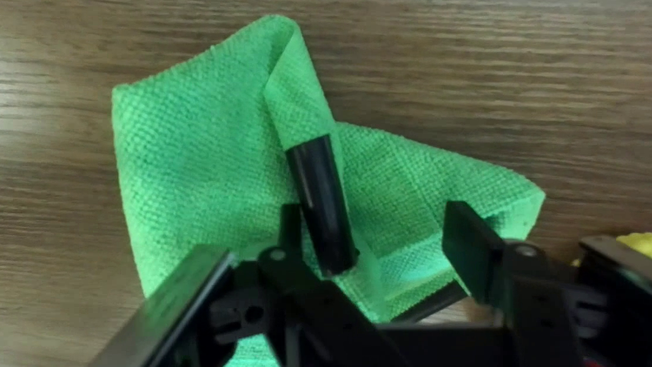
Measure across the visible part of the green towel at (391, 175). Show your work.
Real size ≈ 15.1 cm
Edge pixels: (115, 144), (543, 193)
Size in the image = √((543 - 115)² + (193 - 144)²) = 431 px
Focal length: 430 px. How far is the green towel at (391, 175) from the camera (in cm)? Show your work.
Depth = focal length · real size / size in the image = 430 · 15.1 / 431 = 15.1 cm
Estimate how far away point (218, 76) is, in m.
0.148
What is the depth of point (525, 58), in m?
0.165
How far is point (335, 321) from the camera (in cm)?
8.8
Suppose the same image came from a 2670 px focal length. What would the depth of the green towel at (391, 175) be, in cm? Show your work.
Depth = focal length · real size / size in the image = 2670 · 15.1 / 431 = 93.5 cm
